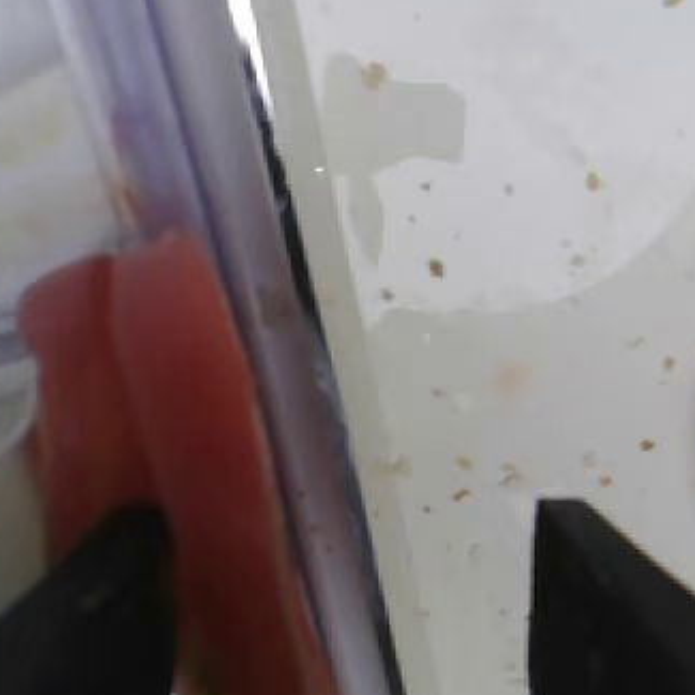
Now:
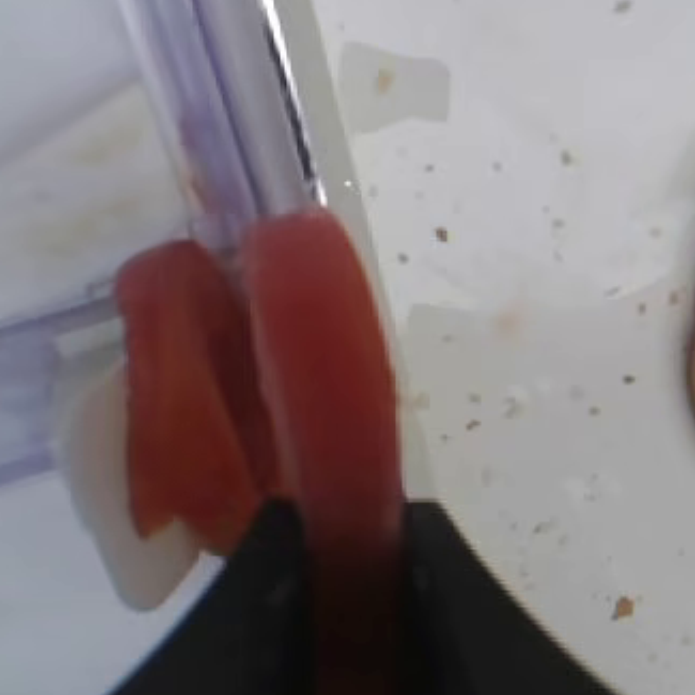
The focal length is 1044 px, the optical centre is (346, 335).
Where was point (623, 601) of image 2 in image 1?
out of view
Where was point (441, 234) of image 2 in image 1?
[436, 267]
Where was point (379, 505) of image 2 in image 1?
moved
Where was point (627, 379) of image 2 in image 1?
[646, 445]
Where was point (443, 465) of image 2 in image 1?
[422, 539]
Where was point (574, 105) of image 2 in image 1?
[606, 117]
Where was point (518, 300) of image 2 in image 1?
[524, 350]
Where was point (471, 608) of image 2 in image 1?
on the gripper
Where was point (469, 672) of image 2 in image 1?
on the gripper
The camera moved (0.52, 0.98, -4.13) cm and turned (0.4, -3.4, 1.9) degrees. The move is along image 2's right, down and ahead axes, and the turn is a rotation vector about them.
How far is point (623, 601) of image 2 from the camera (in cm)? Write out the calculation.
Match in image 1: out of view, so can't triangulate
Estimated depth ~ 25.4 cm
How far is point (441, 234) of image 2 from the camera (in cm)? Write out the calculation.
Match in image 1: (436, 267)
Lens distortion: small
With the camera's turn undone = (436, 267) rotated by (-0.4, 3.4, -1.9) degrees = (497, 270)
Shift in x = 497 - 441 = 56 px
Pixels from centre = 497 - 346 = 151 px
Depth = (focal length * move right - pixels from centre * move ahead) / shift = (1044 * 0.52 - 151 * (-4.13)) / 56 = (542.88 - (-623.63)) / 56 = 1166.51 / 56 = 20.8 cm
